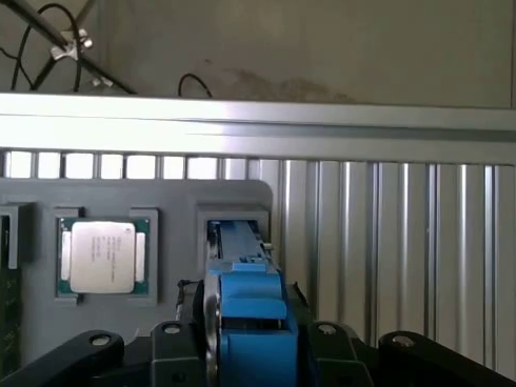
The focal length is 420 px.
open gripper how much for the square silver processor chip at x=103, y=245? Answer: Approximately 3.7 cm
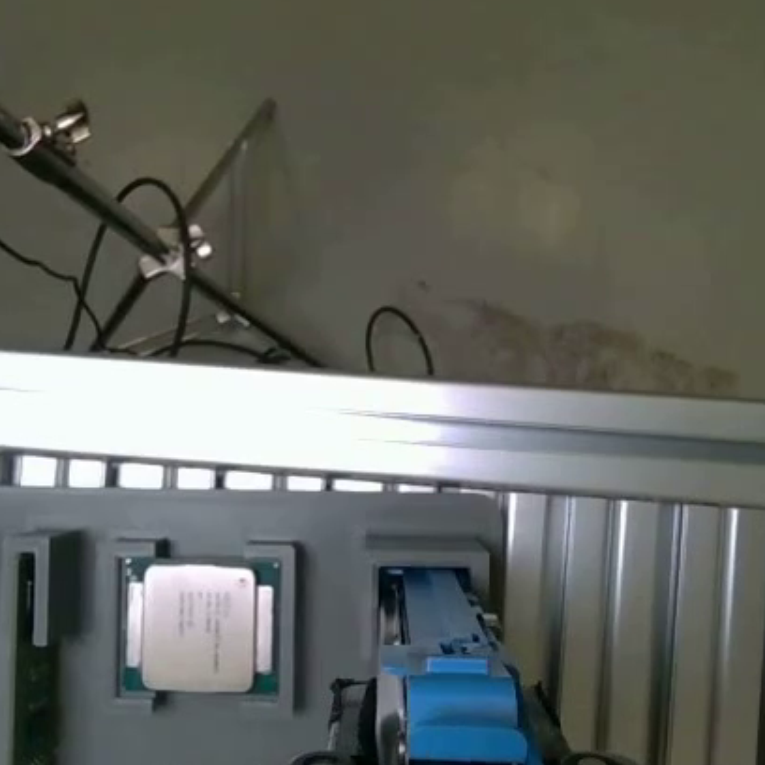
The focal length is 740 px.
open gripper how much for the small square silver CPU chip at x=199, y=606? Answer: Approximately 3.9 cm
